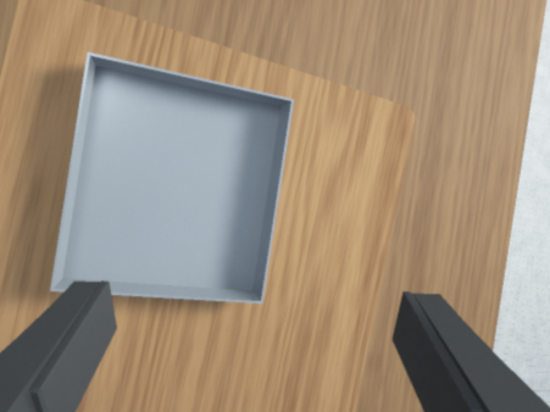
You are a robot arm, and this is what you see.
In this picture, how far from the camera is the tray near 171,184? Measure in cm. Approx. 33.8cm
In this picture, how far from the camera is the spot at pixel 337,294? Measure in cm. Approx. 42.1cm
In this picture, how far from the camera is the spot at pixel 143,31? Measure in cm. Approx. 31.5cm
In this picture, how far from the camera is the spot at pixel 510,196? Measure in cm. Approx. 50.2cm
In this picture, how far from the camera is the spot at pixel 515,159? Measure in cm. Approx. 49.8cm
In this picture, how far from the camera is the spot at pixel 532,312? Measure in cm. Approx. 192.9cm
